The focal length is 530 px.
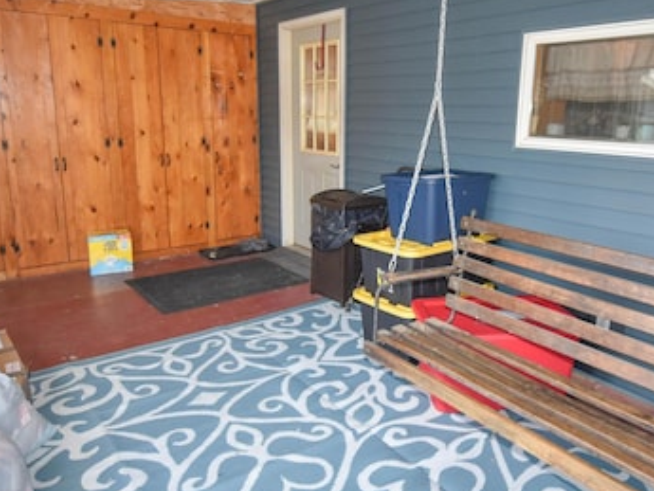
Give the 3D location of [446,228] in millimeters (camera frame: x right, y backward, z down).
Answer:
(766, -3329, -111)

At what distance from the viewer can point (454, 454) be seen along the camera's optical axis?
2.44 meters

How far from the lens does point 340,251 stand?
4.14 metres

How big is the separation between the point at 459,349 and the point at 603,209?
122cm

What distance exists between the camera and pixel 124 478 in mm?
2368

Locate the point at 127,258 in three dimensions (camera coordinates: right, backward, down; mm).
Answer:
(-1910, -5389, 119)

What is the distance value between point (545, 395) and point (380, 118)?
2.85 metres

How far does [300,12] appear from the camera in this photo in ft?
17.0

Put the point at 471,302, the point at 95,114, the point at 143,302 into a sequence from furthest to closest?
1. the point at 95,114
2. the point at 143,302
3. the point at 471,302

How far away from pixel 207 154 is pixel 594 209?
4.16 m

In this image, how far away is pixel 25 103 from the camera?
16.4 ft

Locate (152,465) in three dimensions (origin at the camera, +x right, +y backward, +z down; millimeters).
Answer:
(-749, -2443, 956)

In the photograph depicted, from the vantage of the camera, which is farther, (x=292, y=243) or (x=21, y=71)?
(x=292, y=243)

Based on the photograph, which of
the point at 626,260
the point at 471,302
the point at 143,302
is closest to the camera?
the point at 626,260

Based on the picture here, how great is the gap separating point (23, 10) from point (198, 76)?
157 cm

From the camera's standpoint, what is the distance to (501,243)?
351cm

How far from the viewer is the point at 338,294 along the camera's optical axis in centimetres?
424

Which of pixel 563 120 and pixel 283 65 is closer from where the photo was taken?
pixel 563 120

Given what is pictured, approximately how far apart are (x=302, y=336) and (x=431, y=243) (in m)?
1.11

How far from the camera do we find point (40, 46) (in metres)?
4.95

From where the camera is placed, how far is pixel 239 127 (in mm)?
6044

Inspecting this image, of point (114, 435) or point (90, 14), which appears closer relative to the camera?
point (114, 435)

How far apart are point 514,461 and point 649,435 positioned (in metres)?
0.59
